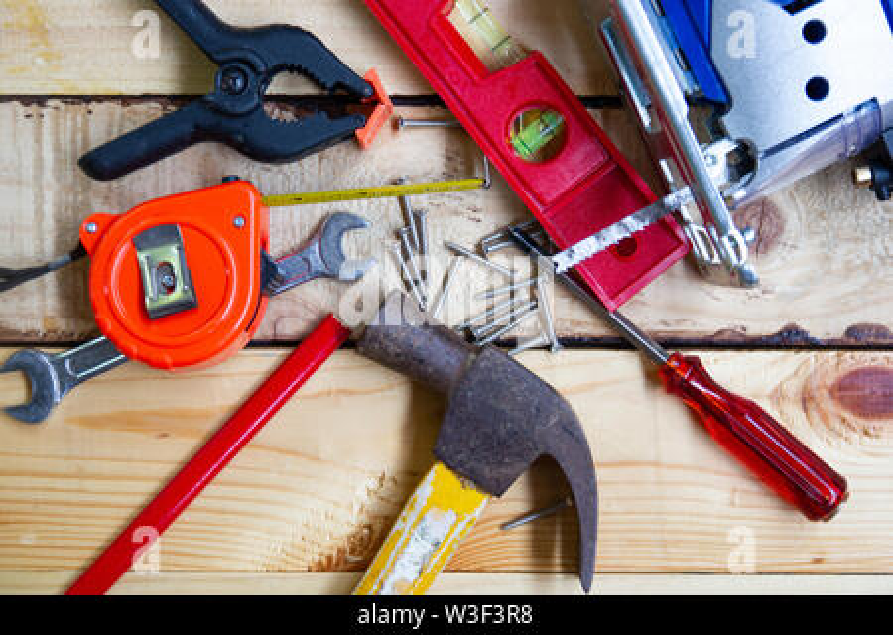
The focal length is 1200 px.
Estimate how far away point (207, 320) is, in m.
0.46
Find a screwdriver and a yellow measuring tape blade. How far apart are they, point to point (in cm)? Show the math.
Screwdriver: pixel (727, 415), depth: about 48.1 cm
Yellow measuring tape blade: pixel (378, 193), depth: about 49.8 cm
Gap in the image plane: about 16.7 cm
Depth gap = 49.8 - 48.1 = 1.7 cm
Straight-line distance = sqrt(gap in the image plane^2 + depth gap^2) = sqrt(16.7^2 + 1.7^2) = 16.8 cm
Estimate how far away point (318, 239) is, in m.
0.49
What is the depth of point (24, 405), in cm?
49.3
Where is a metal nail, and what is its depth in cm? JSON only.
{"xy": [411, 262], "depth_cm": 50.1}
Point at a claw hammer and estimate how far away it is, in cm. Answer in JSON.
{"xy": [471, 445], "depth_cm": 47.1}
